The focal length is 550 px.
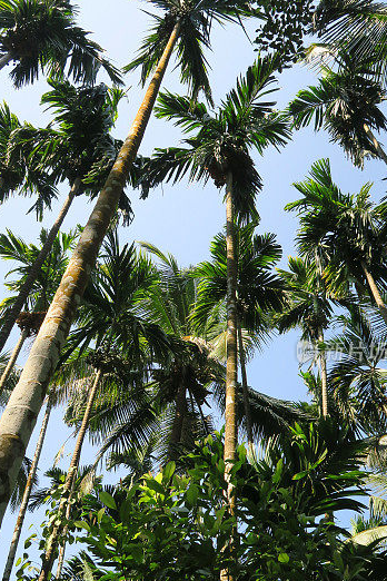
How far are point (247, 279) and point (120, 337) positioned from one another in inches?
121

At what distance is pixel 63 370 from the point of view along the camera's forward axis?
43.2ft

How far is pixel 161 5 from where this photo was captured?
10580 millimetres

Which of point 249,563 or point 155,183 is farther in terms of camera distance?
point 155,183

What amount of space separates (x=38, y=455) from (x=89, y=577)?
9.83 metres

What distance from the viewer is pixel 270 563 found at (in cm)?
284

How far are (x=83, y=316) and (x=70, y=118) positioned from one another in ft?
12.8

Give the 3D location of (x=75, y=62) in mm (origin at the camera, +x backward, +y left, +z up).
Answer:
(-13677, 2813, 5331)

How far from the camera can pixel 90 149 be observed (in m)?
11.4

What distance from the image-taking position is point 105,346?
39.0 ft

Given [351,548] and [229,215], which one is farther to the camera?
[229,215]

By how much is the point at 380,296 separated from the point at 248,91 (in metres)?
5.59

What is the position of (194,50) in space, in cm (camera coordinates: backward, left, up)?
(-1097, 0, 446)

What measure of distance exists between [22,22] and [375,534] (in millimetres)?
14827

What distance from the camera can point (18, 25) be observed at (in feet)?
39.5

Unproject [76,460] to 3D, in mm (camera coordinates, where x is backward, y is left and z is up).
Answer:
(-10249, 2243, -3236)

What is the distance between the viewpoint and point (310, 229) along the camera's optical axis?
45.2 feet

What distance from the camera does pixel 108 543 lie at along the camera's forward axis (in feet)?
9.69

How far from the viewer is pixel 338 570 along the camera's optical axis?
9.02ft

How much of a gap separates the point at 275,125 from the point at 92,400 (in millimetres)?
6697

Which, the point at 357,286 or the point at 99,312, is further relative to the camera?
the point at 357,286

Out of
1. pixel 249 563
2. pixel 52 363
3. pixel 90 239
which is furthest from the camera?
pixel 90 239

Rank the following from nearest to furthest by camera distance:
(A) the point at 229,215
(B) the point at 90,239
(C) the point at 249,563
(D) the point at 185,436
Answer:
(C) the point at 249,563 < (B) the point at 90,239 < (A) the point at 229,215 < (D) the point at 185,436
